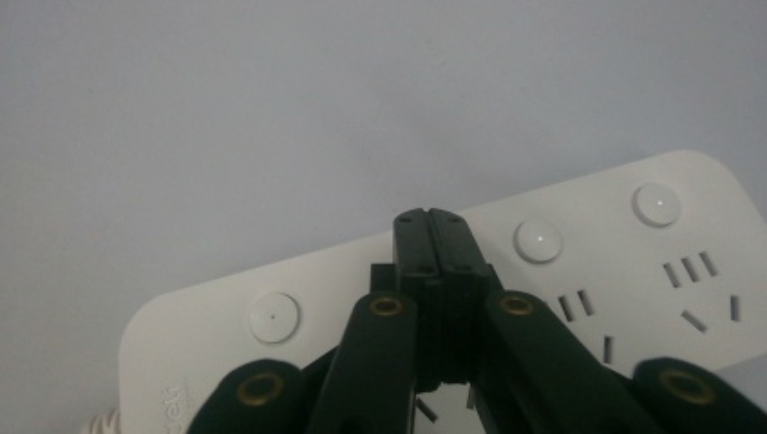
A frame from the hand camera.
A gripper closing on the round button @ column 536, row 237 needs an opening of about 14 millimeters.
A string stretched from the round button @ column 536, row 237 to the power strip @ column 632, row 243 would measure 31 millimeters.
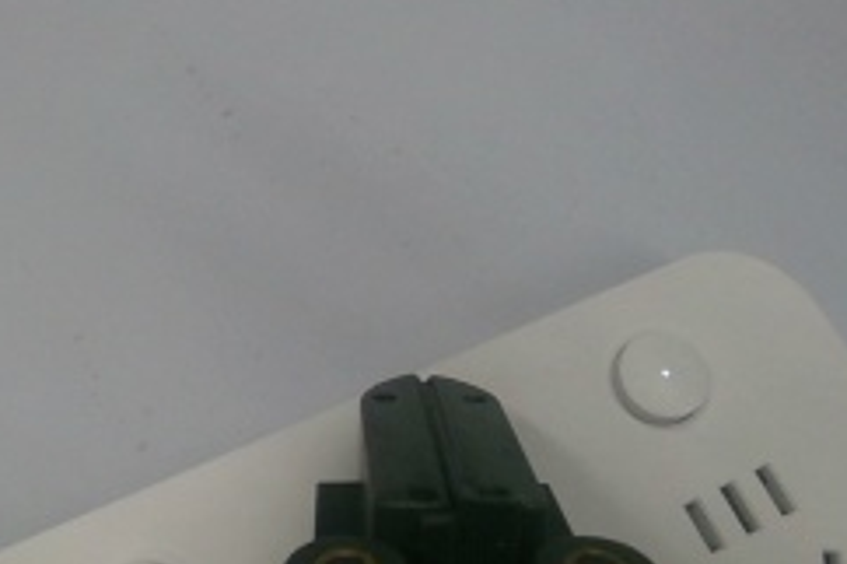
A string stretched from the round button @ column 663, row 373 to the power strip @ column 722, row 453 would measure 15 millimeters.
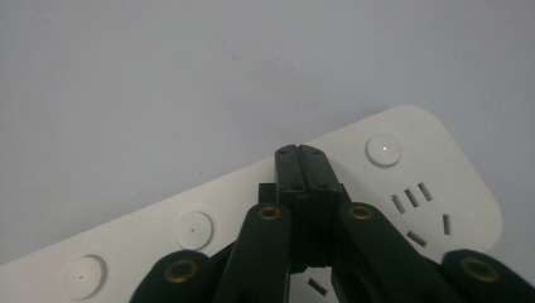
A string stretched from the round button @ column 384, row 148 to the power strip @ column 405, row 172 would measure 13 millimeters.
